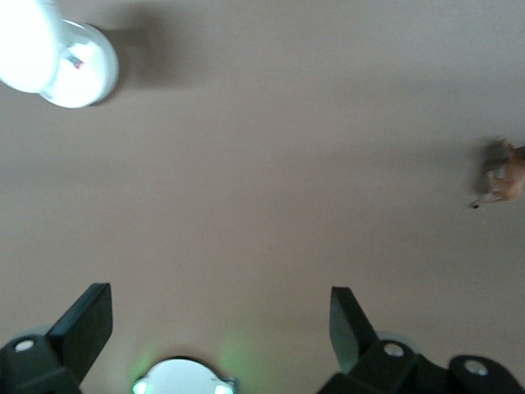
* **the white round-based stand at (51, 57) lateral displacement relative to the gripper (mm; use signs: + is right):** -160
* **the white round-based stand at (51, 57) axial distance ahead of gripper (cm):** 17.4
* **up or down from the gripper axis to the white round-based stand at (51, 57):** up
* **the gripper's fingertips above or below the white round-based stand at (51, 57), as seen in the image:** below
